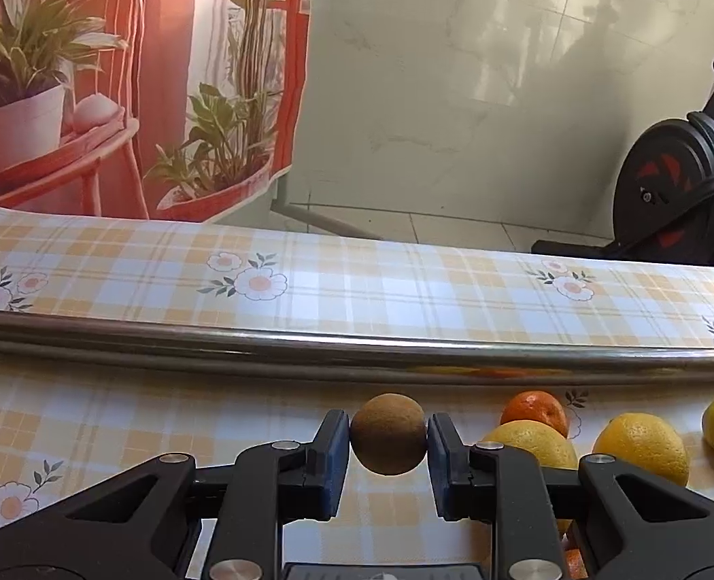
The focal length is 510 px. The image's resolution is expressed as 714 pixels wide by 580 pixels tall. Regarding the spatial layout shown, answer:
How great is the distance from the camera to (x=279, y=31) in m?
0.927

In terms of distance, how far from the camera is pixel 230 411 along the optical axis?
0.273m

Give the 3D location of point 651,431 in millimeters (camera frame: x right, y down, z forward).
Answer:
(155, 75, 230)

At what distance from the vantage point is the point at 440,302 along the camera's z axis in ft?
1.254

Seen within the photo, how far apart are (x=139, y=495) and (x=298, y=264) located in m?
0.319

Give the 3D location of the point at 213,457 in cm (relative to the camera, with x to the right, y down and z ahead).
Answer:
(-7.6, 8.6, 24.8)

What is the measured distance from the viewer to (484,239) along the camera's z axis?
146.2cm

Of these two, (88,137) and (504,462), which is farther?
(88,137)

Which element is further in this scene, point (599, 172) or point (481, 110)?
point (599, 172)

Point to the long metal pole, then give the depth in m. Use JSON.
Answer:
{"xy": [326, 350], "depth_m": 0.288}

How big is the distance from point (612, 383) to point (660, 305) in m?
0.164

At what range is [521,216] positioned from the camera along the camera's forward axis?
1528 mm

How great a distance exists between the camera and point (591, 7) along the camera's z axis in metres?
1.136

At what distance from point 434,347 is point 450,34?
1.141 meters

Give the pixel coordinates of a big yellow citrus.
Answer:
(530, 444)

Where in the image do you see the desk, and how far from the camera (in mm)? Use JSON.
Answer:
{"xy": [136, 407], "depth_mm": 263}

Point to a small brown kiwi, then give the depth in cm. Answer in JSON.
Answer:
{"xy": [388, 433], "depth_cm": 14.0}

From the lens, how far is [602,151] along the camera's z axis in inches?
55.05

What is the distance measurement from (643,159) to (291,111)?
95.0 centimetres

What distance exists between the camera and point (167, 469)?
0.091 metres

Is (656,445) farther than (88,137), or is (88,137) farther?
(88,137)
